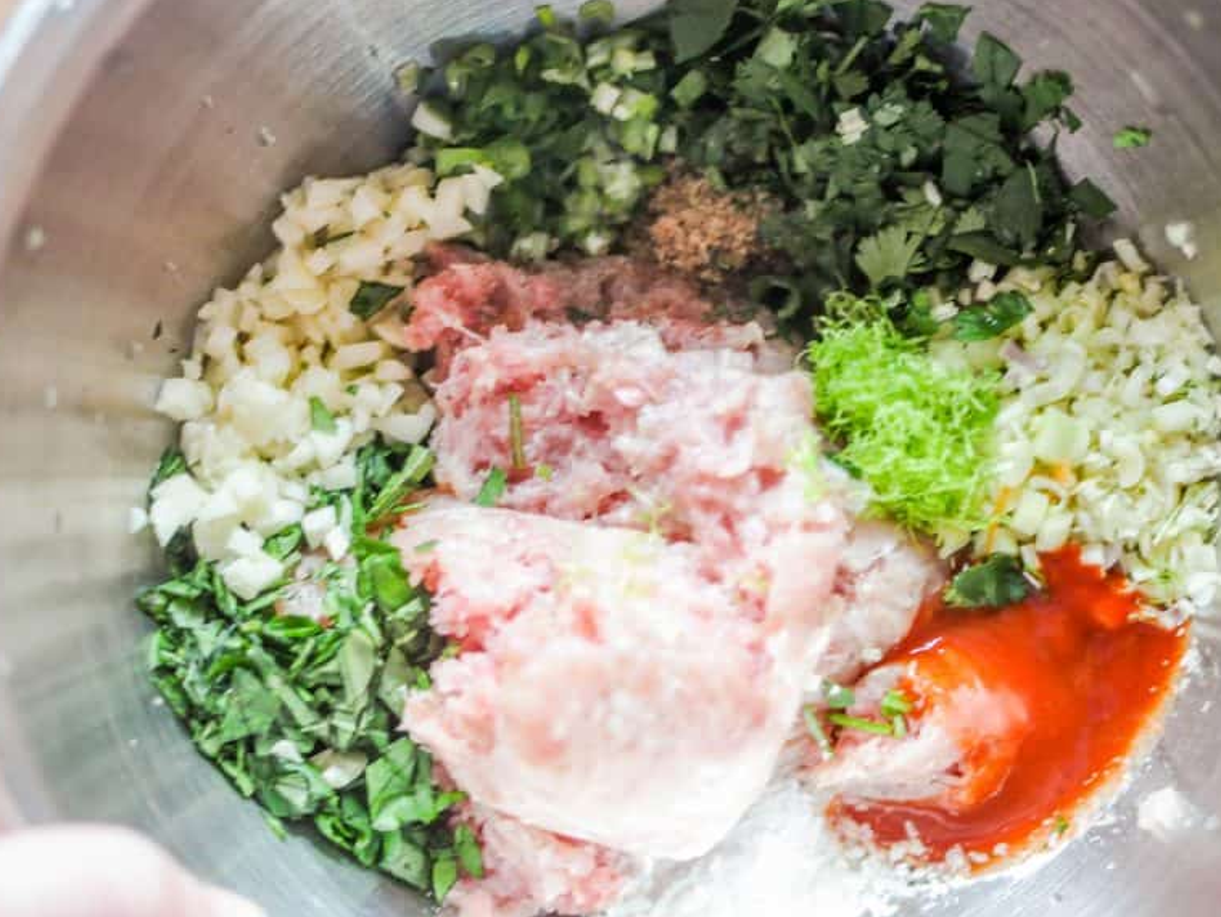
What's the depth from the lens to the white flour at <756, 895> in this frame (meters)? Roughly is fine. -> 0.35 meters
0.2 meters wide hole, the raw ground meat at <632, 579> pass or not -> yes
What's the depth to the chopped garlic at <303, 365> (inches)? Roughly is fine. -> 14 inches
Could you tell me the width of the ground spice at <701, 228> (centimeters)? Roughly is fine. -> 2 centimeters
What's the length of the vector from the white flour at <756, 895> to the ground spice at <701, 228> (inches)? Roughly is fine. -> 4 inches
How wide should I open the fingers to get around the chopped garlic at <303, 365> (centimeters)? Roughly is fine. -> 4 centimeters
